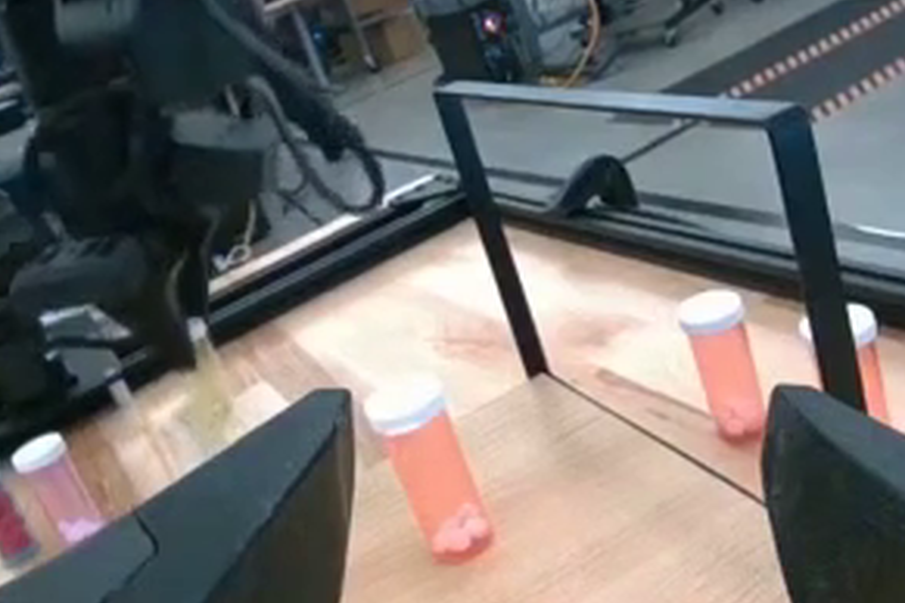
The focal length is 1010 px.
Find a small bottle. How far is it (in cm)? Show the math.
Pixel: (405, 408)
Endpoints: (395, 382), (475, 551)
Apparent size = sqrt((475 - 395)**2 + (551 - 382)**2) = 187 px
Real size ~ 6.7 cm
Depth = focal length * real size / apparent size = 1010 * 6.7 / 187 = 36.2 cm
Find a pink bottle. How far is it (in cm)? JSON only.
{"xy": [45, 467], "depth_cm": 52.9}
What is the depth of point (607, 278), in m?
0.658
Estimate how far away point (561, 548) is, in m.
0.352
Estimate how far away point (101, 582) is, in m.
0.064
